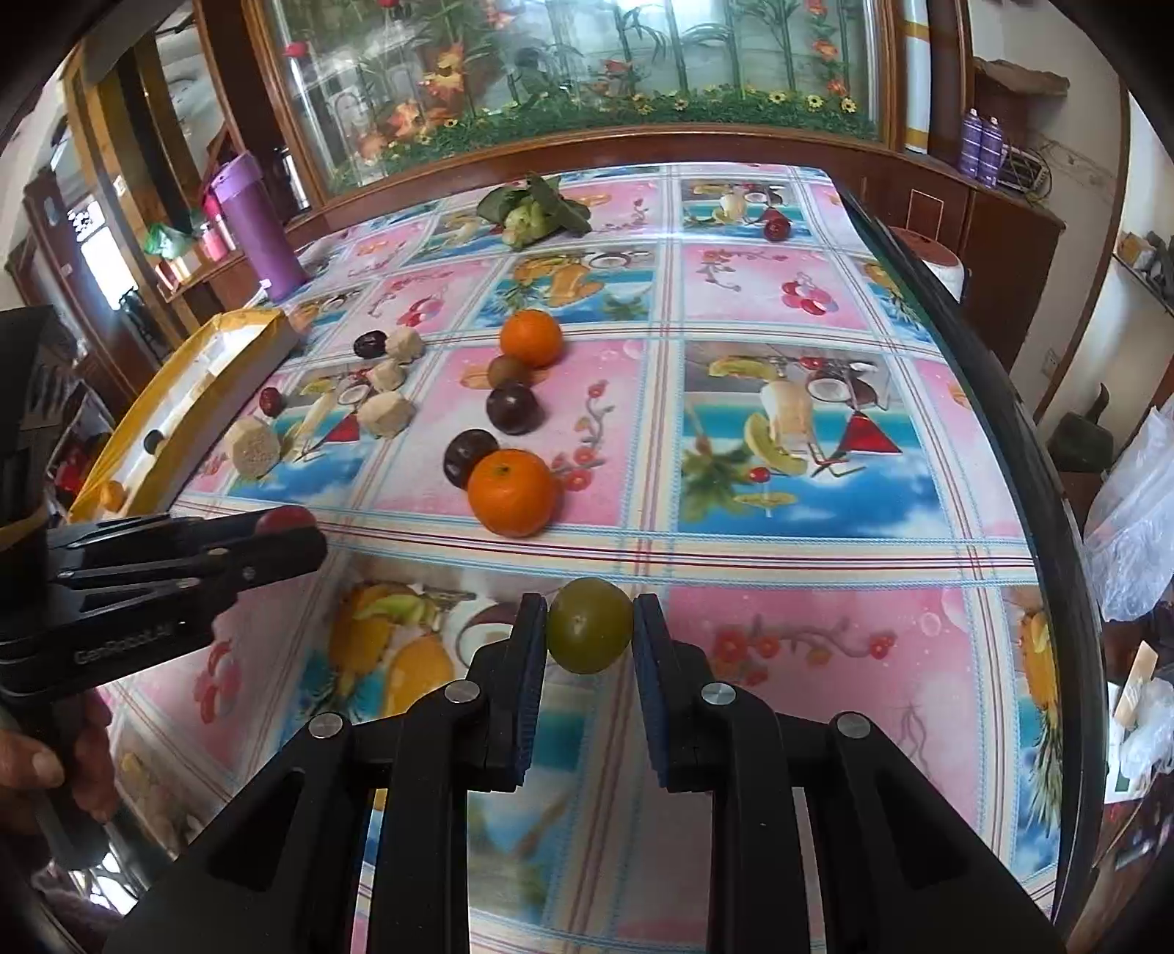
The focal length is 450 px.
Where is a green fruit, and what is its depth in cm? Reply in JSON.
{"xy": [588, 621], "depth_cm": 11.2}
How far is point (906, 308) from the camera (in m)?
0.242
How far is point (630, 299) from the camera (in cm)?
28.2
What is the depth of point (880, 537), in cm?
15.2
